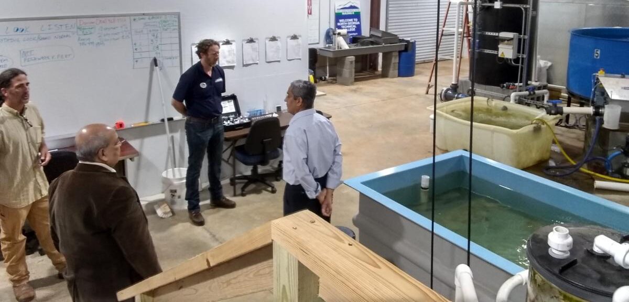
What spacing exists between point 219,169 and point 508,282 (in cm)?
442

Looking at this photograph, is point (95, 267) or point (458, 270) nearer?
point (458, 270)

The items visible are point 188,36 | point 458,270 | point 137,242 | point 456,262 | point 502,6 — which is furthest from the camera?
point 502,6

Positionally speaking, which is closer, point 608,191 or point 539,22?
point 608,191

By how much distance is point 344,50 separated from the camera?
1067 cm

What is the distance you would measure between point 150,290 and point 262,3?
428 centimetres

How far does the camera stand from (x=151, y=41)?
5242mm

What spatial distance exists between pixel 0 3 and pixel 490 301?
431cm

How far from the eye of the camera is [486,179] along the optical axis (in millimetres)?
5016

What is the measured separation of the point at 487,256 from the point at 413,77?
9163 mm

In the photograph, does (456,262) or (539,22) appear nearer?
(456,262)

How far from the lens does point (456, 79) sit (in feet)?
31.0

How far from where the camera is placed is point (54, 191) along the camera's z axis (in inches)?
111

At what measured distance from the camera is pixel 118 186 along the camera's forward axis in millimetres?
2553

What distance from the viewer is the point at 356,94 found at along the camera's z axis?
34.4ft

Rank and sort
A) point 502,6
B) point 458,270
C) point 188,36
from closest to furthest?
point 458,270
point 188,36
point 502,6

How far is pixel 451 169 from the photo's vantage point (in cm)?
519

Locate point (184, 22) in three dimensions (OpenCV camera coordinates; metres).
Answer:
(-1.28, -1.27, 5.40)

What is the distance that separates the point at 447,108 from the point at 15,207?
5.16m

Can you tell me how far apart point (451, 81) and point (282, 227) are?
1054 centimetres

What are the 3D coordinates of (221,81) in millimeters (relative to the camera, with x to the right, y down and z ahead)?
(-874, -653, 5152)

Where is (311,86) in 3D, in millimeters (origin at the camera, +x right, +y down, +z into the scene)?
(-23, -428, 3652)

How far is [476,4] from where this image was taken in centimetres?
134
